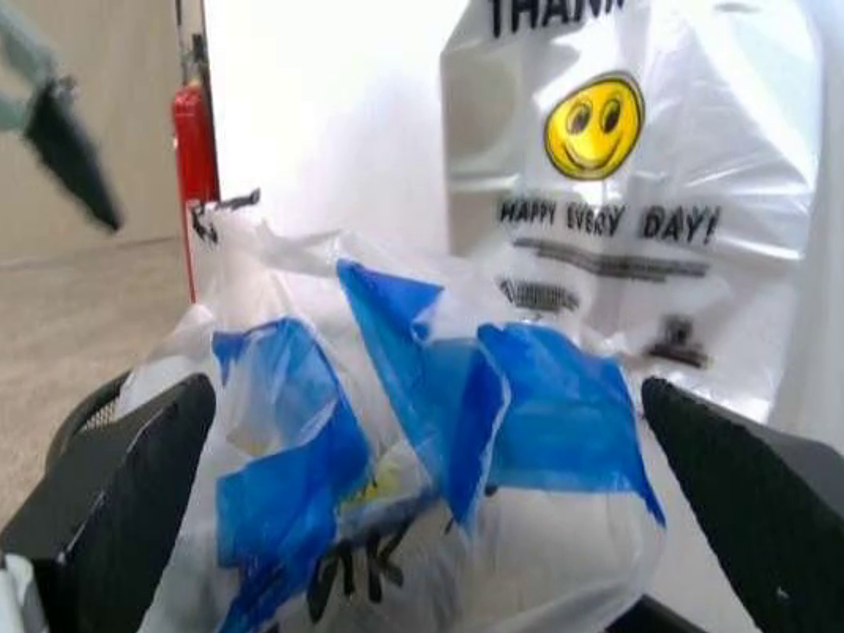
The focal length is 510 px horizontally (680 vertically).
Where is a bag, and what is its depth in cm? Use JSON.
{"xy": [634, 141], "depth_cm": 37.9}
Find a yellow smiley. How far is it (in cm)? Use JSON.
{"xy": [592, 130], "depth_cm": 42.2}
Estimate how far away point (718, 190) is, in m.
0.336
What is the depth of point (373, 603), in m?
0.209
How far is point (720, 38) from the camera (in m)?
0.325
